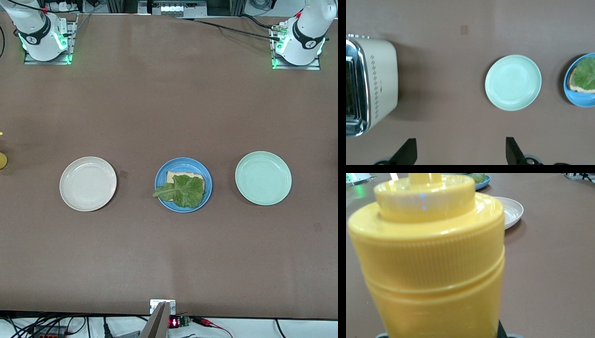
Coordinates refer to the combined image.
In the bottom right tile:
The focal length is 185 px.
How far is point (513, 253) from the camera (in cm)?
32.2
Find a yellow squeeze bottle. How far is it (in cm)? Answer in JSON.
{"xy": [434, 261], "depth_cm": 5.7}
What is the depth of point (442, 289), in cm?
6.1
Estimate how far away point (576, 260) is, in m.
0.288
